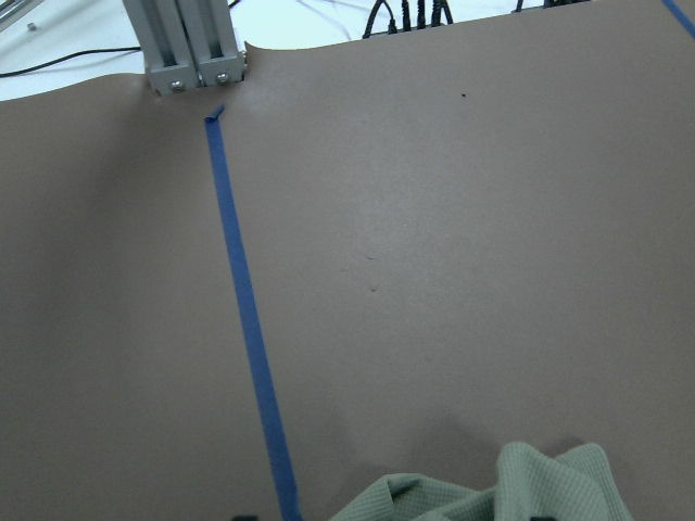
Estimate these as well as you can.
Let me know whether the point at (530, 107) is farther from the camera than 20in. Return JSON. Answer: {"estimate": false}
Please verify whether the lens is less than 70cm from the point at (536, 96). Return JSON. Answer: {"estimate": true}
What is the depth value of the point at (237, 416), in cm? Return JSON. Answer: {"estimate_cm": 26.3}
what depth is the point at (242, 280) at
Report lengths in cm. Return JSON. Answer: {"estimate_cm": 30.0}
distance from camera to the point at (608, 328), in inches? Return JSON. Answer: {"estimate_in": 11.4}
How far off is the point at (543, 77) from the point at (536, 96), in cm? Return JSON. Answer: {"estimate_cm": 2.2}
